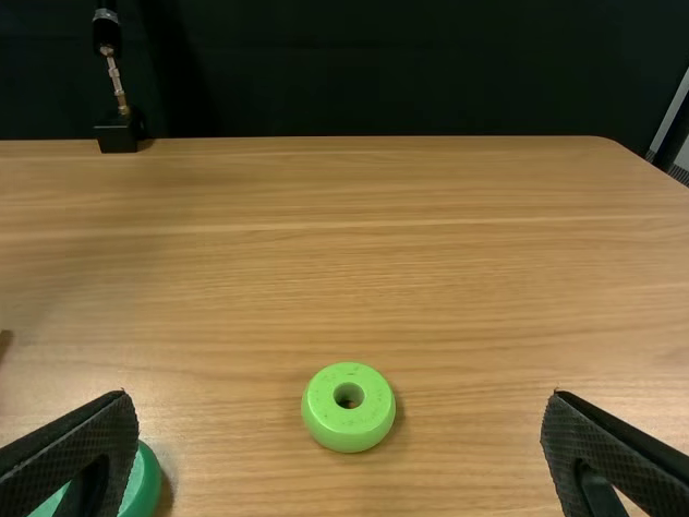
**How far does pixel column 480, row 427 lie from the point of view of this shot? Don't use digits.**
ten inches

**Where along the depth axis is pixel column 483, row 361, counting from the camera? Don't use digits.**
eleven inches

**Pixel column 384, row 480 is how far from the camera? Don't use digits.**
nine inches

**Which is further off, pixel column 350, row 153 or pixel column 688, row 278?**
pixel column 350, row 153

